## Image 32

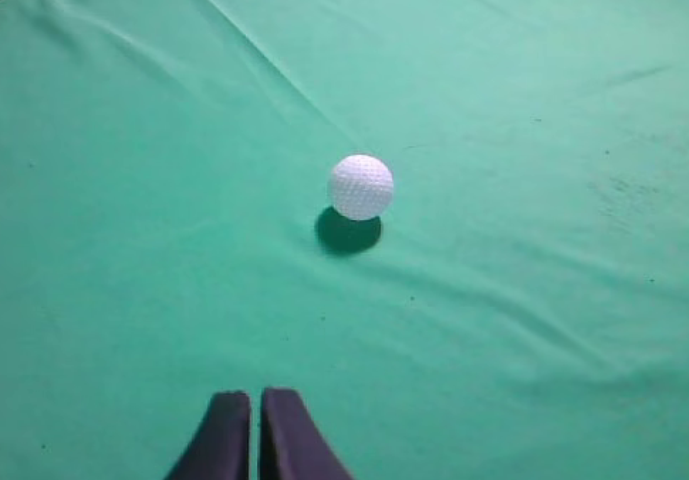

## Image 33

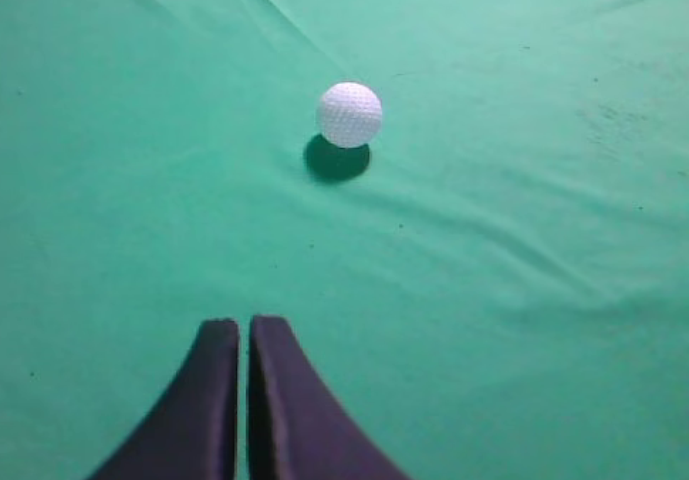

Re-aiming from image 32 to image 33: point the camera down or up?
Down
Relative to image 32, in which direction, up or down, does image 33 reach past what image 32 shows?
Down
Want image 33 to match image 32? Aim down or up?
Up
